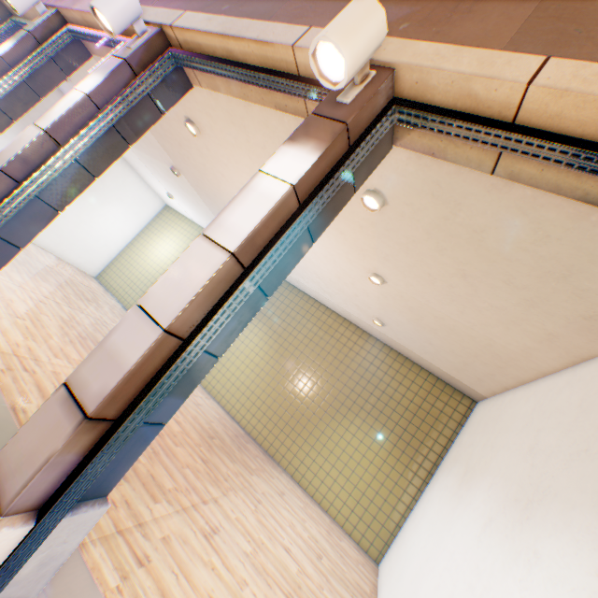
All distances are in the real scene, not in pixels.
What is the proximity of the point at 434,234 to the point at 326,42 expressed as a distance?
7.63 feet

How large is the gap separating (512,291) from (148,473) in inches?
198

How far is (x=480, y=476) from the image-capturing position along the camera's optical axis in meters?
4.27

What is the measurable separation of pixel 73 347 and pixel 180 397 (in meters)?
4.97

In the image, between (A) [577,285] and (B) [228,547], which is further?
(B) [228,547]

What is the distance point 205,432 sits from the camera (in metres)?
6.45

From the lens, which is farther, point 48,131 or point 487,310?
point 487,310

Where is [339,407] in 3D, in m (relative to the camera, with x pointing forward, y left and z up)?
(8.24, -1.12, -3.00)

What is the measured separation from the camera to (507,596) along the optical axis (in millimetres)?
2303

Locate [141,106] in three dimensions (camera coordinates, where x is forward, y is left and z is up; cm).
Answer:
(353, 186, 227)

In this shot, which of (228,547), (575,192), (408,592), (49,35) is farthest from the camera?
(49,35)

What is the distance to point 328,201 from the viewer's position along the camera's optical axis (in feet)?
7.34

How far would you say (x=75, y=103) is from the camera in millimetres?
3082

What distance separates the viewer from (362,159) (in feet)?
7.18

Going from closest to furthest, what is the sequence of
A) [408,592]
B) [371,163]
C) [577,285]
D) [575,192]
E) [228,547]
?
[575,192], [371,163], [577,285], [228,547], [408,592]

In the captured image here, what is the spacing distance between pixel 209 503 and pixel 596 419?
466 cm

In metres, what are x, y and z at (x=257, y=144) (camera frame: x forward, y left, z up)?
(4.30, 0.60, 2.22)

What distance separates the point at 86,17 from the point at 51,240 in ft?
30.3

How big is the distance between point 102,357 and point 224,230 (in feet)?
3.27

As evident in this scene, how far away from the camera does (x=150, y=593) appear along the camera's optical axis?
259 cm

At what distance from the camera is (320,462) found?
782 cm

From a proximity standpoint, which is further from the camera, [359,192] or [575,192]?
[359,192]

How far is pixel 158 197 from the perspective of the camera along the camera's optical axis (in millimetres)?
13172
